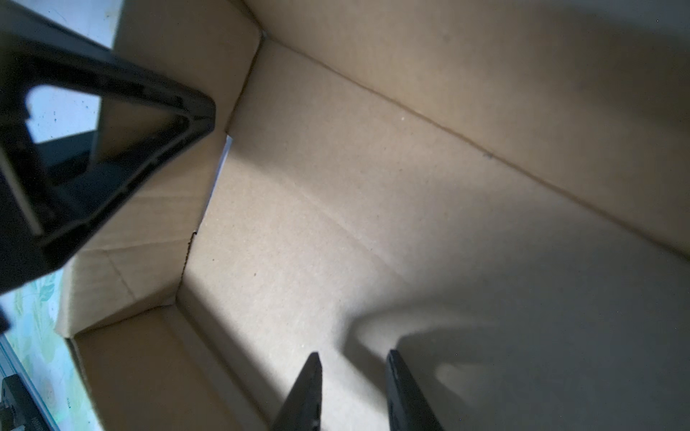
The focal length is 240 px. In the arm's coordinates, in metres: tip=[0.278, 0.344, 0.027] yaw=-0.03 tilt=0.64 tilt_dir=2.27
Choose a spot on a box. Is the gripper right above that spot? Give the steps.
Box: at (446, 208)
Where the gripper would land: (359, 352)
Offset right in the image: about 0.035 m
Offset up in the image: about 0.056 m
Image right, in the arm's axes = (cos(yaw), sin(yaw)) = (cos(-0.03), sin(-0.03)) = (1.000, -0.030)
Image up, in the arm's axes = (-sin(yaw), cos(yaw)) = (0.030, 1.000)
Move = offset right * image right + offset up * image up = 0.035 * (1.000, -0.030) + 0.056 * (0.030, 1.000) = (0.037, 0.055) m
New position = tip + move = (0.278, 0.344) + (0.037, 0.055) = (0.315, 0.399) m
Distance to move = sqrt(0.037^2 + 0.055^2) = 0.066 m
Lined up (within 0.02 m)? 0.066 >= 0.02, so no
